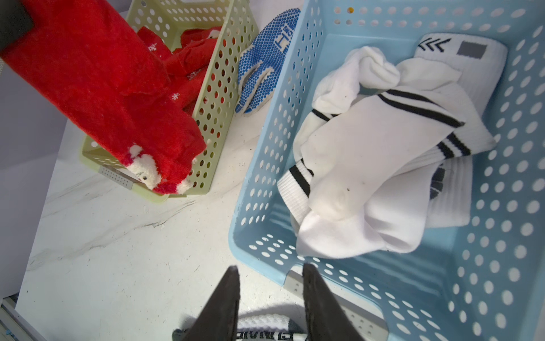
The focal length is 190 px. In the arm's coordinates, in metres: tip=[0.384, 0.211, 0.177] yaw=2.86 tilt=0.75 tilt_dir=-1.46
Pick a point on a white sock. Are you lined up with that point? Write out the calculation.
White sock: at (358, 149)
Spot straight below the gripper: (305, 244)
Offset right in the picture ≈ 0.053 m
Offset up in the picture ≈ 0.080 m
Picture right, in the arm's axes = (cos(yaw), sin(yaw)) = (cos(2.86), sin(2.86)) = (-0.961, 0.278)
Picture up, in the arm's axes = (-sin(yaw), cos(yaw)) = (-0.278, -0.961)
Move = offset right × picture right + offset up × picture up = 0.053 × (-0.961, 0.278) + 0.080 × (-0.278, -0.961) = (-0.073, -0.062) m
Goal = tip + move = (0.384, 0.211) + (-0.073, -0.062) = (0.311, 0.149) m
Distance to move = √((-0.073)² + (-0.062)²) = 0.096 m
Lined up (within 0.02 m)? 0.096 ≥ 0.02, so no
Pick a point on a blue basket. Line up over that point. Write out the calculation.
Blue basket: at (464, 289)
Spot straight below the gripper: (305, 244)
Offset right in the picture ≈ 0.129 m
Offset up in the picture ≈ -0.030 m
Picture right, in the arm's axes = (cos(yaw), sin(yaw)) = (cos(2.86), sin(2.86)) = (-0.961, 0.278)
Picture up, in the arm's axes = (-sin(yaw), cos(yaw)) = (-0.278, -0.961)
Move = offset right × picture right + offset up × picture up = 0.129 × (-0.961, 0.278) + (-0.030) × (-0.278, -0.961) = (-0.116, 0.065) m
Goal = tip + move = (0.384, 0.211) + (-0.116, 0.065) = (0.268, 0.276) m
Distance to move = √((-0.116)² + 0.065²) = 0.133 m
Lined up before moving (within 0.02 m)? 0.133 ≥ 0.02, so no
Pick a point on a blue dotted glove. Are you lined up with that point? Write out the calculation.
Blue dotted glove: at (262, 58)
Spot straight below the gripper: (305, 244)
Offset right in the picture ≈ -0.064 m
Offset up in the picture ≈ 0.245 m
Picture right, in the arm's axes = (cos(yaw), sin(yaw)) = (cos(2.86), sin(2.86)) = (-0.961, 0.278)
Picture up, in the arm's axes = (-sin(yaw), cos(yaw)) = (-0.278, -0.961)
Move = offset right × picture right + offset up × picture up = -0.064 × (-0.961, 0.278) + 0.245 × (-0.278, -0.961) = (-0.007, -0.253) m
Goal = tip + move = (0.384, 0.211) + (-0.007, -0.253) = (0.377, -0.042) m
Distance to move = √((-0.007)² + (-0.253)²) = 0.253 m
Lined up (within 0.02 m)? 0.253 ≥ 0.02, so no
